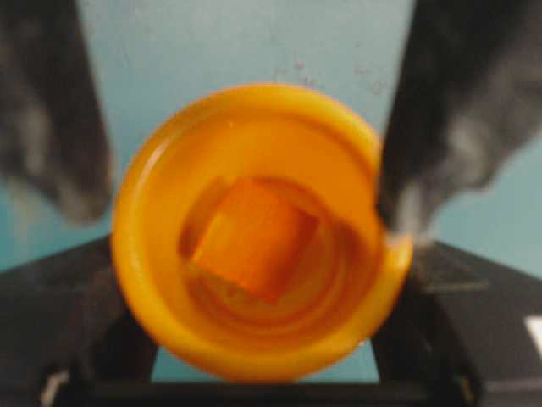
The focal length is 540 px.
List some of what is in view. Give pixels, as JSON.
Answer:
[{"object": "small orange block", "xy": [256, 238]}, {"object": "cup", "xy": [148, 281]}]

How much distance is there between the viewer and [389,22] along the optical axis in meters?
0.230

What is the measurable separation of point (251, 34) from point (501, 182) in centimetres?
12.1

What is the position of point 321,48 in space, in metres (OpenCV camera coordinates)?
(0.026, -0.065, 0.230)

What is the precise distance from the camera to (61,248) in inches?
8.84

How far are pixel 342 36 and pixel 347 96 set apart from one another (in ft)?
0.088

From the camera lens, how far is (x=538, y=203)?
0.709 ft

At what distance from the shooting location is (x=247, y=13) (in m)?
0.235

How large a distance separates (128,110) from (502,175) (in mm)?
159

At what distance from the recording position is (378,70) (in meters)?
0.227

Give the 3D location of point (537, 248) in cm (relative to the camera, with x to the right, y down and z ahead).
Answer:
(11.0, 1.9, 21.3)

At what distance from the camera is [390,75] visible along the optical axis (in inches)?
8.93

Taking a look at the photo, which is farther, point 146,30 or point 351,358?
point 146,30

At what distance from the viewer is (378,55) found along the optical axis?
0.749ft

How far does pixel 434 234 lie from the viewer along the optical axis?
0.708 feet

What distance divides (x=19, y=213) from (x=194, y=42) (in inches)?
4.12
